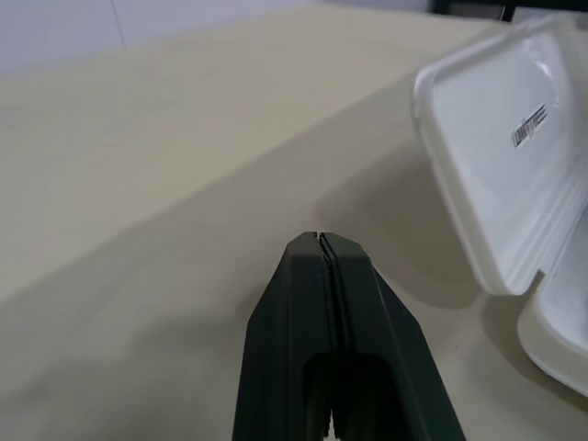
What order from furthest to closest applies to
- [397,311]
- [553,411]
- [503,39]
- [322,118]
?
[322,118] → [503,39] → [553,411] → [397,311]

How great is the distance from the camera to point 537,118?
0.572 ft

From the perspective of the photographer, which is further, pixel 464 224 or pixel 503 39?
pixel 503 39

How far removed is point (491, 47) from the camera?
0.15 metres

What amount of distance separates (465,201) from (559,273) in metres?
0.06

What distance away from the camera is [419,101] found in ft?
0.39

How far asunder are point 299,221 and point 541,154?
12.1 centimetres

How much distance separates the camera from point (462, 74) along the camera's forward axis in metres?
0.13

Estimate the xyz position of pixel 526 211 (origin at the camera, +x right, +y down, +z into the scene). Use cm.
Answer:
(9.6, -0.4, 14.7)

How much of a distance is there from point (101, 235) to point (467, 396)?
18.0 centimetres

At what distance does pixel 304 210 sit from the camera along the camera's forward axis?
19.8cm

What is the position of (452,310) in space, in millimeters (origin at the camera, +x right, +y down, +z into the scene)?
(63, 35, 141)

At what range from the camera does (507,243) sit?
131 millimetres

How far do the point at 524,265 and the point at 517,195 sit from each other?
30 mm

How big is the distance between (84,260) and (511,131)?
0.670 feet

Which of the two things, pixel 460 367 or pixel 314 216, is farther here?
pixel 314 216

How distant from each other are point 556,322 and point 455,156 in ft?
0.22

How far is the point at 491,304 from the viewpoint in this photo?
144mm

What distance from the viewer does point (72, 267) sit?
6.64 inches

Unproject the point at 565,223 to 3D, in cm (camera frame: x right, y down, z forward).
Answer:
(12.4, 0.1, 16.2)

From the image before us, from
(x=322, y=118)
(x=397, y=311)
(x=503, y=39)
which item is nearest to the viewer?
(x=397, y=311)

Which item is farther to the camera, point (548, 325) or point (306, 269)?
point (548, 325)

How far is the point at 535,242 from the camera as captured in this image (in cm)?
14.3
